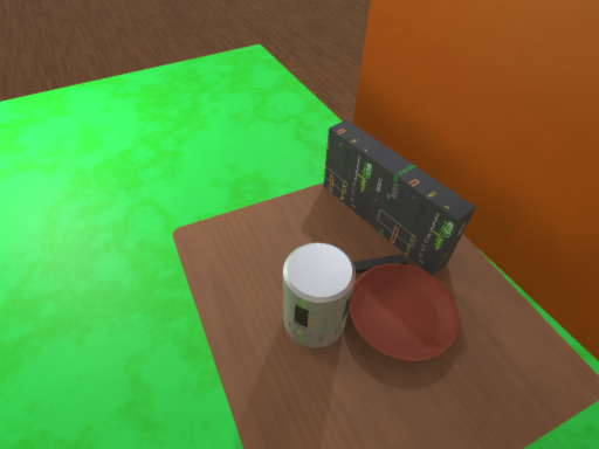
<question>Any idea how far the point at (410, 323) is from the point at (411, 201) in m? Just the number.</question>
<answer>0.149</answer>
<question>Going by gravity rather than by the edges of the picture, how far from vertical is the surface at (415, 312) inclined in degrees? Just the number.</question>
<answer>90</answer>
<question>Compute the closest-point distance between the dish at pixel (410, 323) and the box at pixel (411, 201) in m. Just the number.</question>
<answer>0.014</answer>
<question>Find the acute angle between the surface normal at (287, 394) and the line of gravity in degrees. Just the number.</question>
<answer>0</answer>
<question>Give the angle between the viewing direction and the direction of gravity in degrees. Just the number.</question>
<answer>41</answer>
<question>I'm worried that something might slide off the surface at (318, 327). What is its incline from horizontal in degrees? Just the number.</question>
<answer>90</answer>
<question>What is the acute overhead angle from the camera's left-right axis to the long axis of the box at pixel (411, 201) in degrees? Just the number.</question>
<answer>51</answer>
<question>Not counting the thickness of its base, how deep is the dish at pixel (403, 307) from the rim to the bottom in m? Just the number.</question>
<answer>0.018</answer>
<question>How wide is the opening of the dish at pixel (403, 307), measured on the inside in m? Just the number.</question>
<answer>0.125</answer>
